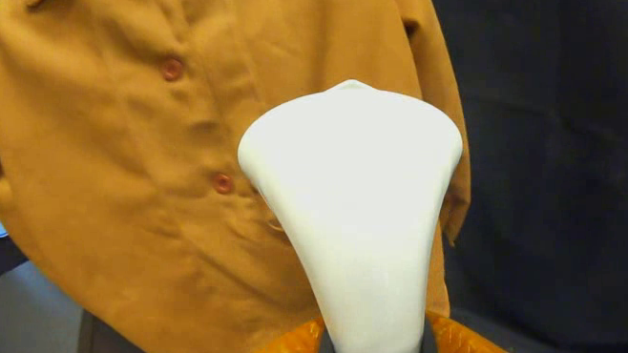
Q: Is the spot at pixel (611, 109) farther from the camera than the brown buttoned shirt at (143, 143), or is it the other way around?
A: That's the spot at pixel (611, 109).
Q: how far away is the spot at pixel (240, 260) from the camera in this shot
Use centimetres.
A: The spot at pixel (240, 260) sits about 23.8 cm away.
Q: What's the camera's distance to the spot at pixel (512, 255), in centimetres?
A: The depth is 65.6 cm.
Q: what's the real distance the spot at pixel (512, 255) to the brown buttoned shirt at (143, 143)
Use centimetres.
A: Straight line: 81.2 cm.
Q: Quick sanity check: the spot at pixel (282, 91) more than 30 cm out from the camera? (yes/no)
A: No
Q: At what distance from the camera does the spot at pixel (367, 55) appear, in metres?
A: The depth is 0.220 m.
